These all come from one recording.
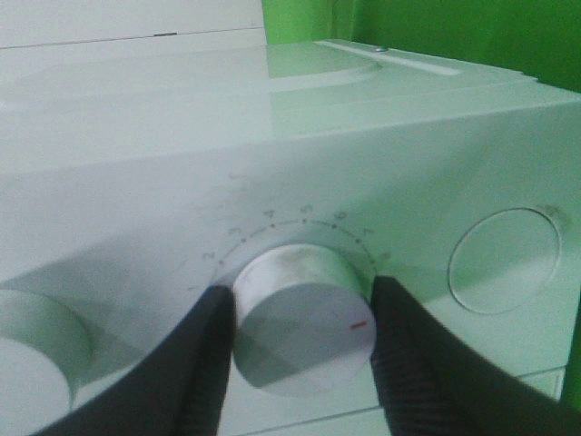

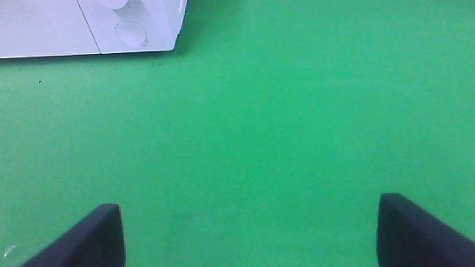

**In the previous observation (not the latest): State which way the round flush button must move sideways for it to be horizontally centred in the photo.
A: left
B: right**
A

